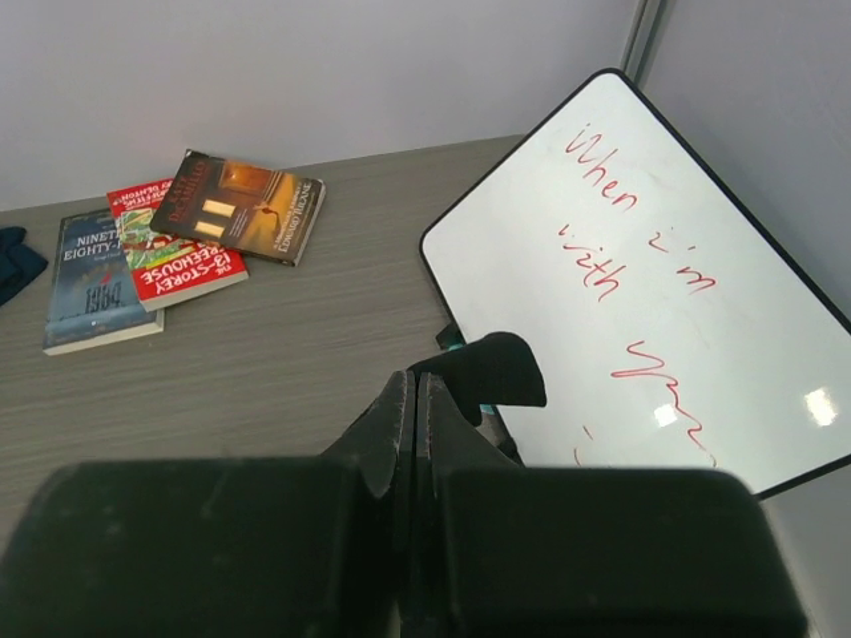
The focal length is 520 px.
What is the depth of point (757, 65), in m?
0.483
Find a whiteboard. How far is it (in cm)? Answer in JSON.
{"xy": [689, 348], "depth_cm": 44.0}
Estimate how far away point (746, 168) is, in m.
0.518
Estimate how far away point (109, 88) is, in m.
0.618
